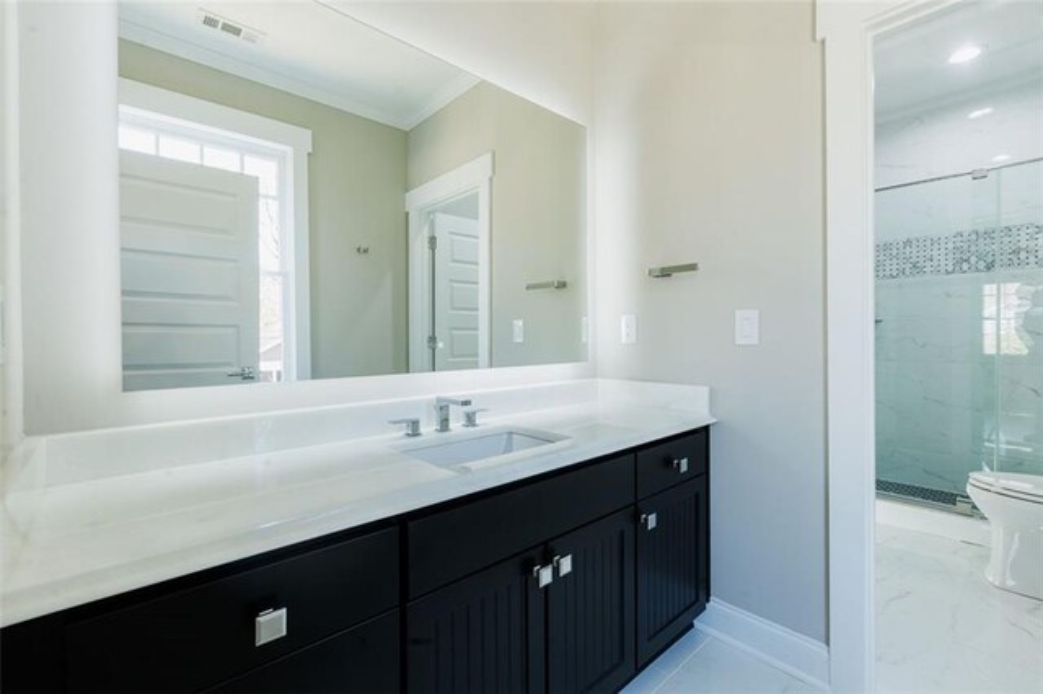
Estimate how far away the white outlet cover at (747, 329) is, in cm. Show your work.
Opposite edges: (747, 309), (747, 346)
Real size: about 13.0 cm
Size in pixels = 346 - 309 = 37 px
Focal length: about 480 px
Depth = focal length * real size / size in pixels = 480 * 13.0 / 37 = 168.6 cm
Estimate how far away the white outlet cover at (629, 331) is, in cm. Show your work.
Opposite edges: (629, 313), (628, 344)
Real size: about 13.3 cm
Size in pixels = sqrt((629 - 628)^2 + (344 - 313)^2) = 31 px
Depth = focal length * real size / size in pixels = 480 * 13.3 / 31 = 205.9 cm
